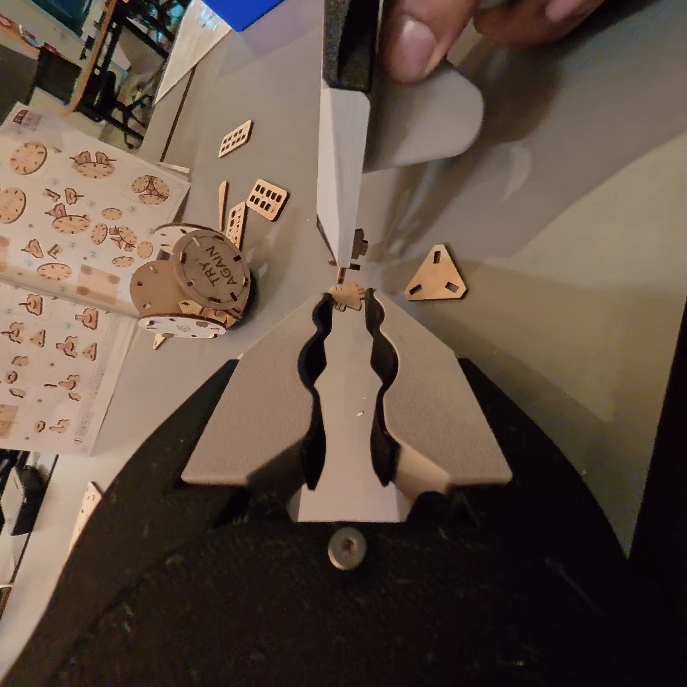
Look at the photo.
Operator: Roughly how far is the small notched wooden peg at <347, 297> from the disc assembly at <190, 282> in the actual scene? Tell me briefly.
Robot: The distance is about 10.6cm.
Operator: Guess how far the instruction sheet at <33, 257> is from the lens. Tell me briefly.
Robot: About 33.9cm.
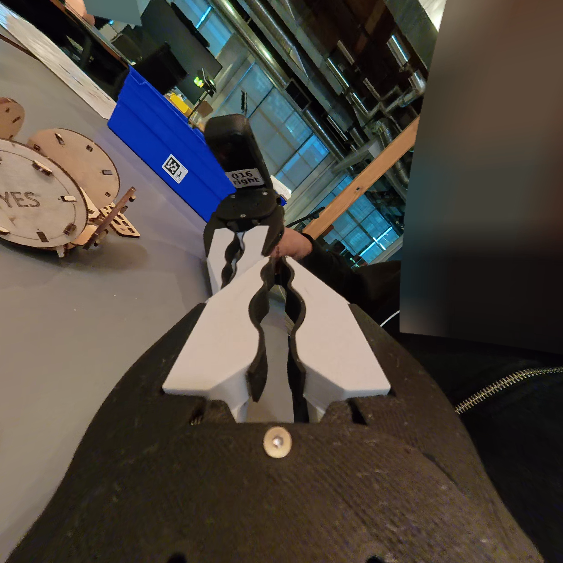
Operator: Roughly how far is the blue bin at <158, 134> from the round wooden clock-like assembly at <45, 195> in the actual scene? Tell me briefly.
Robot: The distance is about 36.9cm.
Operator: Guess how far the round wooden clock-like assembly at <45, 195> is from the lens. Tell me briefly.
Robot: About 12.0cm.
